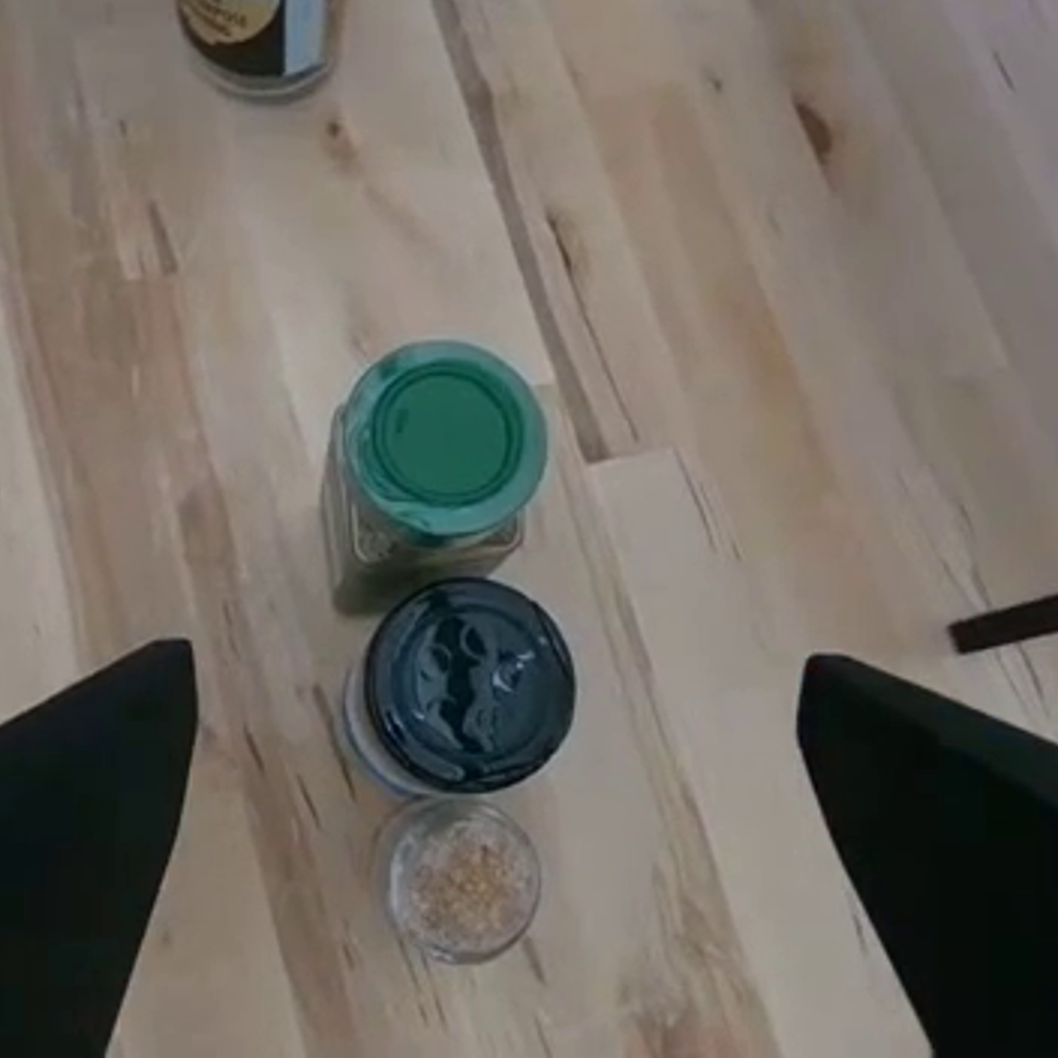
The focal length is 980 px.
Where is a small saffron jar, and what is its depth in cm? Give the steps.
Location: (461, 873)
Opposite edges: (389, 882), (539, 882)
Span in the image = 539 - 389 = 150 px
Real span: about 3.6 cm
Distance = focal length * real span / span in the image = 980 * 3.6 / 150 = 23.5 cm
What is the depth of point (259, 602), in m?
0.303
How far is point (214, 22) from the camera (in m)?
0.313
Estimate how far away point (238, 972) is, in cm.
27.5
